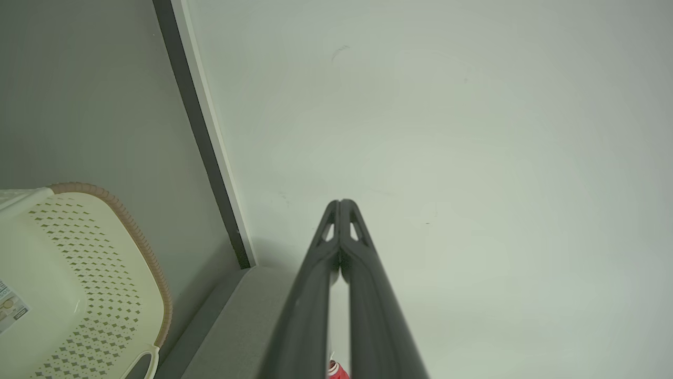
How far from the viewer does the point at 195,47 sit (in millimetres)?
467

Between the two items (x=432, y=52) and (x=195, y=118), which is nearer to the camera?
(x=432, y=52)

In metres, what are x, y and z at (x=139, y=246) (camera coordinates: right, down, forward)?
(-0.280, 0.063, 0.354)

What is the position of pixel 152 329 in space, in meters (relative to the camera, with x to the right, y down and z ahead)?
(-0.282, 0.195, 0.379)

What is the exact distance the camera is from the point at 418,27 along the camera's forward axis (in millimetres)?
400

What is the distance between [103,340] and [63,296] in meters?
0.099

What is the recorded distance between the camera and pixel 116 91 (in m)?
0.417

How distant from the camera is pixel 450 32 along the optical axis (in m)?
0.392

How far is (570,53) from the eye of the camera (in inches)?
14.33

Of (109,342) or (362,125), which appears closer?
(109,342)

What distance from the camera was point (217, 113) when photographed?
1.797 ft

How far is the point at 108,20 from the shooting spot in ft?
1.255

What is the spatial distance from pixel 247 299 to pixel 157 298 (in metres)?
0.231

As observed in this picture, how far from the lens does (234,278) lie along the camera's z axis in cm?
64.4

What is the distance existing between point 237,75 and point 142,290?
16.31 inches

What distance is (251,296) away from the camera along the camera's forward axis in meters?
0.608

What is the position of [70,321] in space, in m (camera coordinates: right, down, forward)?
(-0.408, 0.183, 0.367)

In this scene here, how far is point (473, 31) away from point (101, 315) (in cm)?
72.3

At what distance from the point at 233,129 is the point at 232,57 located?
0.151m

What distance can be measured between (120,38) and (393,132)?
0.500 meters
